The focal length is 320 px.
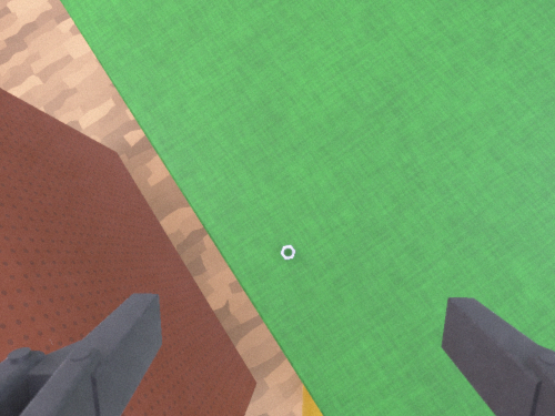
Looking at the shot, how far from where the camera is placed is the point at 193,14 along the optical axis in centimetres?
27.8

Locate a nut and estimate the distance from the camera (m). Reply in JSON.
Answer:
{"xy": [292, 253], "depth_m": 0.236}

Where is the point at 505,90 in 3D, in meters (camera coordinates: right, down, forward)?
(0.174, -0.090, 0.245)

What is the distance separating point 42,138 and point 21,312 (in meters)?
0.49

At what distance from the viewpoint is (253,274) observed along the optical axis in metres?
0.24

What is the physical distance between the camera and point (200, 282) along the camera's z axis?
1059 mm

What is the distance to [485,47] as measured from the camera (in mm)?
252

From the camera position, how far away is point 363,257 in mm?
236

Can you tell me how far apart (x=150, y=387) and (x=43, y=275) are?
0.25 metres

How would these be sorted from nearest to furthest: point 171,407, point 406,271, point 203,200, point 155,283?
1. point 406,271
2. point 203,200
3. point 171,407
4. point 155,283

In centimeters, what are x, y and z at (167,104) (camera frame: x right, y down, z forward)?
(-9.2, -8.6, 26.8)

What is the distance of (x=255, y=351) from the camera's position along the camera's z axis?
3.320 ft

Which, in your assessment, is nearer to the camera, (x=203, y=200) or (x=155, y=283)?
(x=203, y=200)

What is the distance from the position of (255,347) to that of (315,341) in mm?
862

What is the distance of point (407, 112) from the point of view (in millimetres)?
249

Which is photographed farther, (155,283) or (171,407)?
(155,283)

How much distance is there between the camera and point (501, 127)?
9.51 inches

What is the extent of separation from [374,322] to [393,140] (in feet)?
0.45
